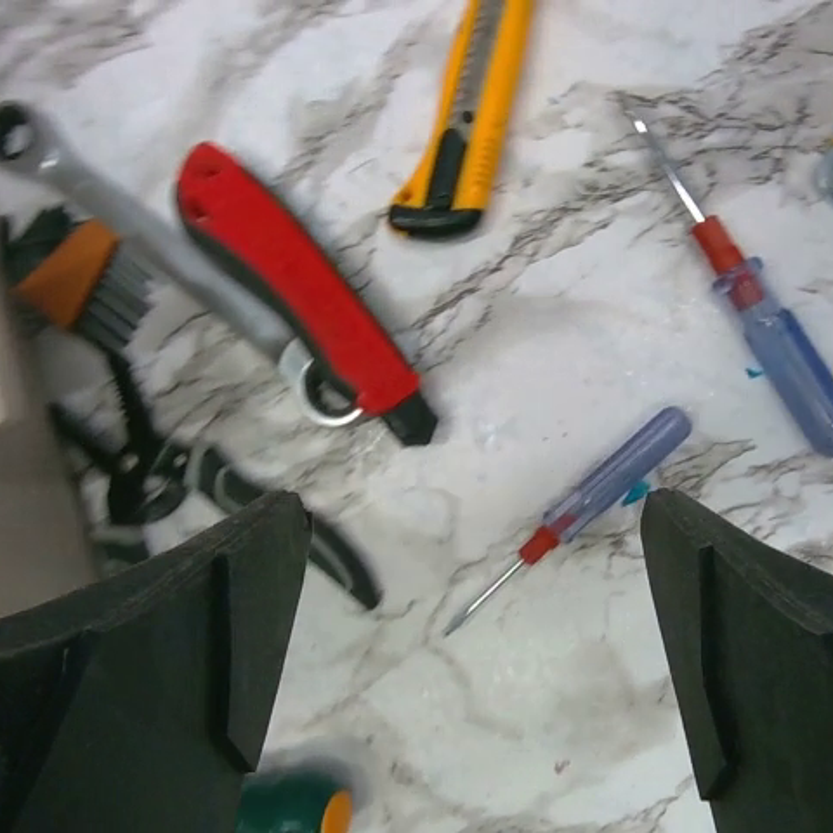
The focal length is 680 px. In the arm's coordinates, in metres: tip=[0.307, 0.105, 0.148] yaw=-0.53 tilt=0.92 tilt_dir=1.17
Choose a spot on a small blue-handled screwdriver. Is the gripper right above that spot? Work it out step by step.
Small blue-handled screwdriver: at (609, 472)
Where the gripper would land: (542, 479)
Offset right in the image ~ 0.028 m
Offset up in the image ~ 0.002 m
Image right, in the arm's axes = (cos(yaw), sin(yaw)) = (cos(-0.53), sin(-0.53)) = (0.863, -0.506)
Image up, in the arm's axes = (-sin(yaw), cos(yaw)) = (0.506, 0.863)
Move = offset right * image right + offset up * image up = 0.028 * (0.863, -0.506) + 0.002 * (0.506, 0.863) = (0.025, -0.012) m
Goal = tip + move = (0.307, 0.105) + (0.025, -0.012) = (0.332, 0.093) m
Distance to move = sqrt(0.025**2 + (-0.012)**2) = 0.028 m
Lined up (within 0.02 m)? 0.028 >= 0.02, so no
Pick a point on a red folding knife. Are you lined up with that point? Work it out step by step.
Red folding knife: at (292, 276)
Where the gripper would land: (542, 479)
Offset right in the image ~ -0.099 m
Offset up in the image ~ 0.084 m
Image right, in the arm's axes = (cos(yaw), sin(yaw)) = (cos(-0.53), sin(-0.53)) = (0.863, -0.506)
Image up, in the arm's axes = (-sin(yaw), cos(yaw)) = (0.506, 0.863)
Move = offset right * image right + offset up * image up = -0.099 * (0.863, -0.506) + 0.084 * (0.506, 0.863) = (-0.043, 0.123) m
Goal = tip + move = (0.307, 0.105) + (-0.043, 0.123) = (0.264, 0.228) m
Distance to move = sqrt((-0.043)**2 + 0.123**2) = 0.130 m
Lined up (within 0.02 m)? 0.130 >= 0.02, so no
